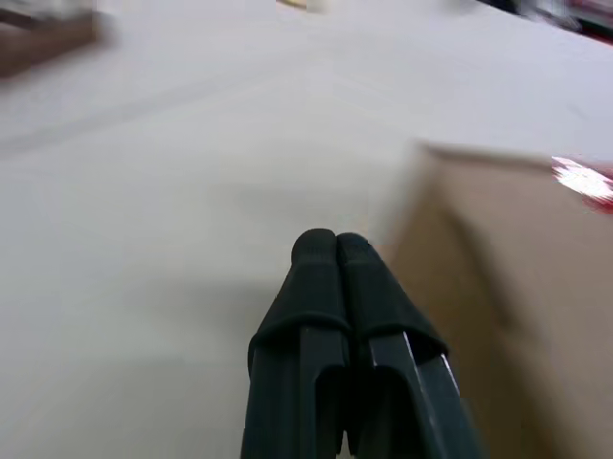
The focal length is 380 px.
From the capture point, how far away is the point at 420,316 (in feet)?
0.214

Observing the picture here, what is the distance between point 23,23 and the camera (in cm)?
26.6

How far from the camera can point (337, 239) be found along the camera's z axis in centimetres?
9.0

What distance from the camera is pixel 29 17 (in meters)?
0.271

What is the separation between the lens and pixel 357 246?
8.4 centimetres

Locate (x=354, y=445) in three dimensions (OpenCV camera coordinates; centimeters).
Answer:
(0.9, 3.8, 6.7)

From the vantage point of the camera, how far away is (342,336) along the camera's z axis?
0.063 meters

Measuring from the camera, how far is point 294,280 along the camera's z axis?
0.071 meters

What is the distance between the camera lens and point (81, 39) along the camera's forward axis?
0.929 ft

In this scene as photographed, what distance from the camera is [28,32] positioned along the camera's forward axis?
0.265 m
